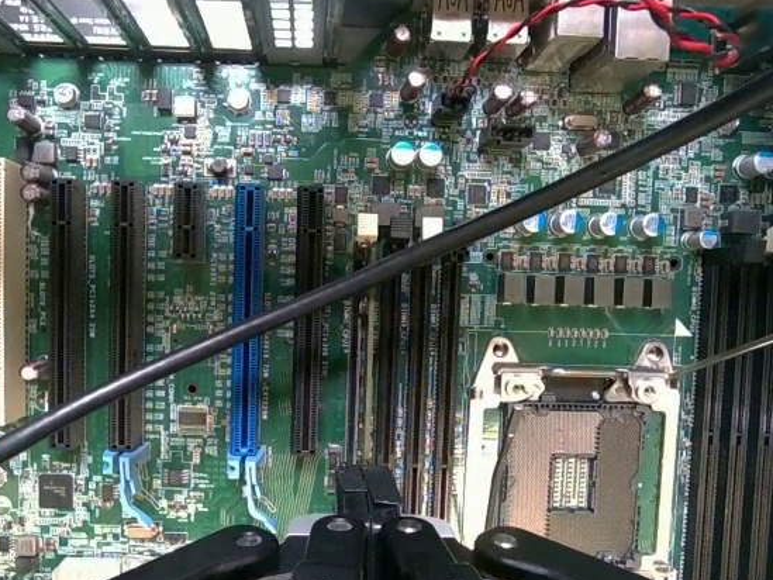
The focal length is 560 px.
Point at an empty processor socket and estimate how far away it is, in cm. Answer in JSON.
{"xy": [569, 470], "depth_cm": 19.7}
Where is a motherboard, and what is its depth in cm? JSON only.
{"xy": [196, 147], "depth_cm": 19.0}
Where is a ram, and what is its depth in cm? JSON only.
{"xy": [385, 358], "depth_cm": 19.4}
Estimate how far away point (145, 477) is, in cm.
19.6
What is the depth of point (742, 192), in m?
0.196
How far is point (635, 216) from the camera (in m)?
0.195
